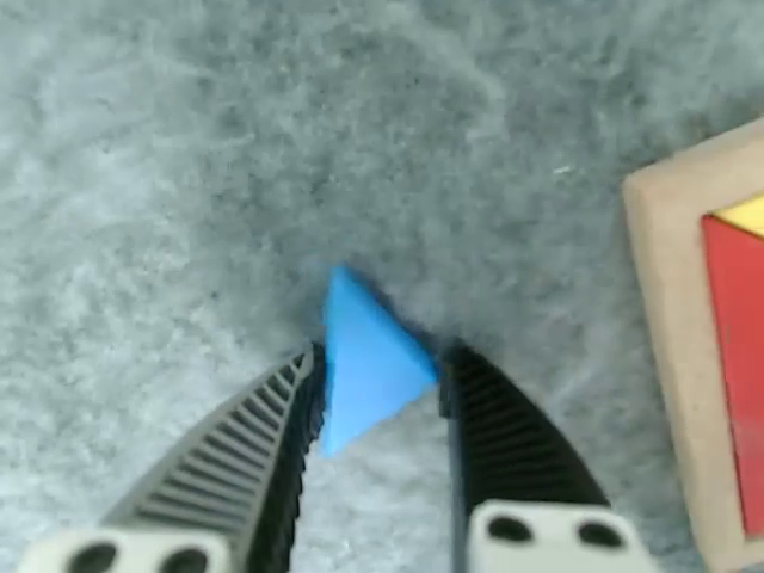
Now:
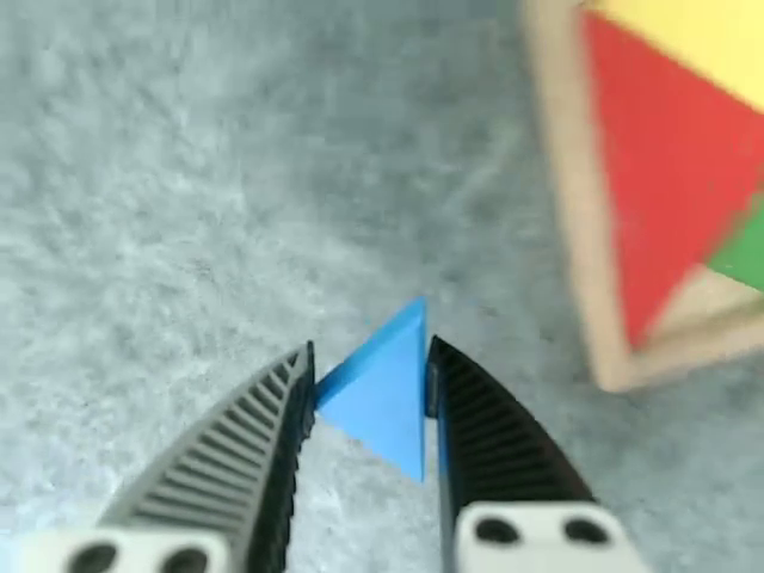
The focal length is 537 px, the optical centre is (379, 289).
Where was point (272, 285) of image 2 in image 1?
[341, 494]
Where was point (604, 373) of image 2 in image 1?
[716, 562]
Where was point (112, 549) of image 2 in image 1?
on the gripper
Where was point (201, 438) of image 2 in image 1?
on the gripper
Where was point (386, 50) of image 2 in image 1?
[482, 264]
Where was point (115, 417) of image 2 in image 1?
out of view
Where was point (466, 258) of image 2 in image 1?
hidden
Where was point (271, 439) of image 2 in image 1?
on the gripper
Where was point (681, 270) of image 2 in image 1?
out of view
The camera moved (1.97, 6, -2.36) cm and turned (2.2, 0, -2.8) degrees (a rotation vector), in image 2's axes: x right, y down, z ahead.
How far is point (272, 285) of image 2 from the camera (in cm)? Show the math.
Same point in image 1: (341, 494)
Lens distortion: small
With the camera's turn undone = (341, 494) rotated by (-2.2, 0, 2.8) degrees = (330, 516)
Disparity in y = 516 - 285 = 231 px
Pixels from centre = 516 - 289 = 227 px
Depth = (focal length × move down - pixels from centre × move ahead) / disparity = (537 × 6 - 227 × (-2.36)) / 231 = (3222 - (-535.72)) / 231 = 3757.72 / 231 = 16.3 cm
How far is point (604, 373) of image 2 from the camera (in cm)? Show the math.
Same point in image 1: (716, 562)
Lens distortion: small
With the camera's turn undone = (716, 562) rotated by (-2.2, 0, 2.8) degrees = (709, 605)
Disparity in y = 605 - 373 = 232 px
Pixels from centre = 605 - 289 = 316 px
Depth = (focal length × move down - pixels from centre × move ahead) / disparity = (537 × 6 - 316 × (-2.36)) / 232 = (3222 - (-745.76)) / 232 = 3967.76 / 232 = 17.1 cm
